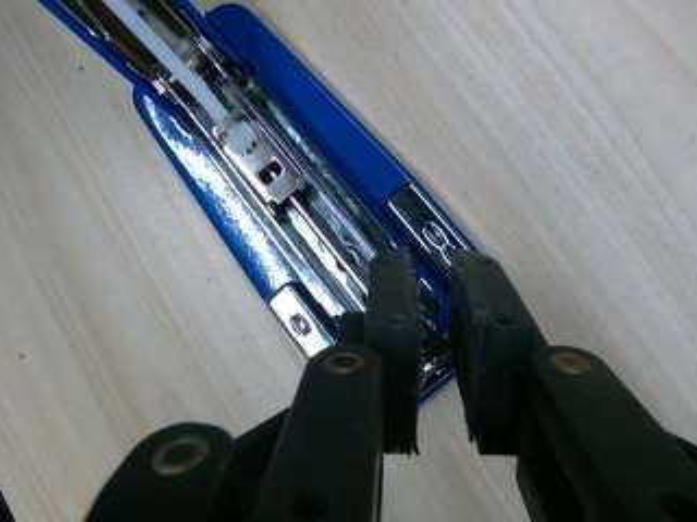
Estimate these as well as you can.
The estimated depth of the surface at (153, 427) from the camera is 0.156 meters.
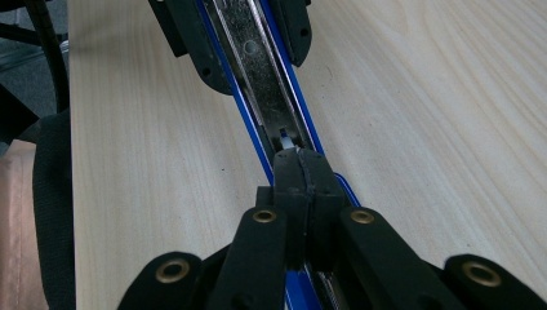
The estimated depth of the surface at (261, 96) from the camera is 0.093 meters.
